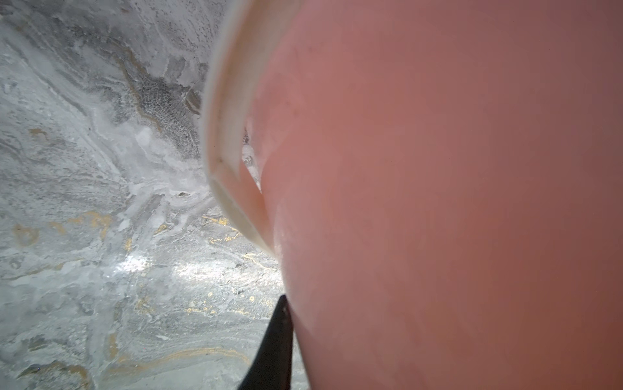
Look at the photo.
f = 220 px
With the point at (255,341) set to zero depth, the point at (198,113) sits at -55 mm.
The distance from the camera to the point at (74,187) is 168 mm.
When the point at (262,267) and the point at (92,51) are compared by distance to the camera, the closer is the point at (92,51).
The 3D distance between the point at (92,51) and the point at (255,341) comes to 291 mm.
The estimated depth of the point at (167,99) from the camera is 183 mm.
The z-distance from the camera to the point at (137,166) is 182 mm.
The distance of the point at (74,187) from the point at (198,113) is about 106 mm.
